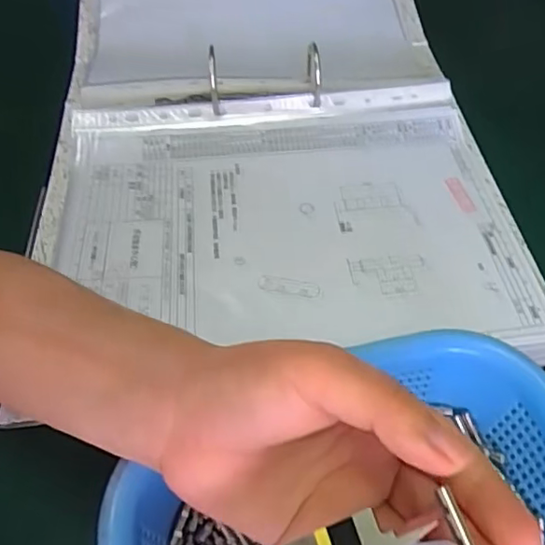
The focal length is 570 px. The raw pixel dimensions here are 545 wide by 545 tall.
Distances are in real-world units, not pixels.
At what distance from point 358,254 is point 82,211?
19.0 centimetres

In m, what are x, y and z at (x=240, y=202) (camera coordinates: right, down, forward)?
(-0.023, -0.051, 0.404)

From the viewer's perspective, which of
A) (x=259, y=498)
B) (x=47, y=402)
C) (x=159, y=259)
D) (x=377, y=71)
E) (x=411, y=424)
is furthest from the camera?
(x=377, y=71)

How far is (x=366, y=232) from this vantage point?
0.391 meters

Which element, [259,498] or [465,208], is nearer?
[259,498]

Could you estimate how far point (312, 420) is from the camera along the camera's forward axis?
194mm

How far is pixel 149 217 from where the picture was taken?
39.4 cm

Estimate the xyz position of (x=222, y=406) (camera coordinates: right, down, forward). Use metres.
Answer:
(-0.017, 0.045, 0.202)

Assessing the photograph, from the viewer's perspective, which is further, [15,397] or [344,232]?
[344,232]

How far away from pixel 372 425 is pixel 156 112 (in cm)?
32.6

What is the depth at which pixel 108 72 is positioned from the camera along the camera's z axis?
47.7cm

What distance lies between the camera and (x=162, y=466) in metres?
0.218

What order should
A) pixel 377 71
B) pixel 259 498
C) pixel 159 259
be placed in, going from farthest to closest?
pixel 377 71 → pixel 159 259 → pixel 259 498

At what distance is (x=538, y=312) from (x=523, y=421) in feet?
0.303

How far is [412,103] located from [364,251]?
151mm

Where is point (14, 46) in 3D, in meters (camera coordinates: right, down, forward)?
(-0.264, -0.232, 0.575)

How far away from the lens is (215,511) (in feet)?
0.705

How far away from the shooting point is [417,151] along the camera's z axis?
436mm

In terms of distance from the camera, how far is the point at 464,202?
40.5 cm

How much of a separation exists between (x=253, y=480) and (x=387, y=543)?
2.15 inches

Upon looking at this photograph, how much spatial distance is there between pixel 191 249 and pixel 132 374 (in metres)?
0.161

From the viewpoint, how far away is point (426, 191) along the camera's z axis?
0.411 metres

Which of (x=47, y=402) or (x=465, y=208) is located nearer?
(x=47, y=402)
